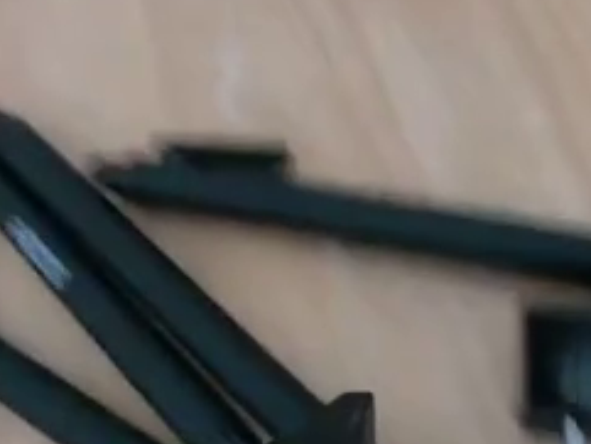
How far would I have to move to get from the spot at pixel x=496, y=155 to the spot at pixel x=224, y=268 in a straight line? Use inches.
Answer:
2.2 in.
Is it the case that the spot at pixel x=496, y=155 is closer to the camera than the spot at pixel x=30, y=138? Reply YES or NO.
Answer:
YES.
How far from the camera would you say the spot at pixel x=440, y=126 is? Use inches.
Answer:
6.0 in.
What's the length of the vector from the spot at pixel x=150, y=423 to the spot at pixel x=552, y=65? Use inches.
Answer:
3.9 in.
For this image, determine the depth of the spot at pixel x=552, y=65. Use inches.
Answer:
5.8 in.
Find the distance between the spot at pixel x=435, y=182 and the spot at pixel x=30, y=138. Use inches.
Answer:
3.7 in.
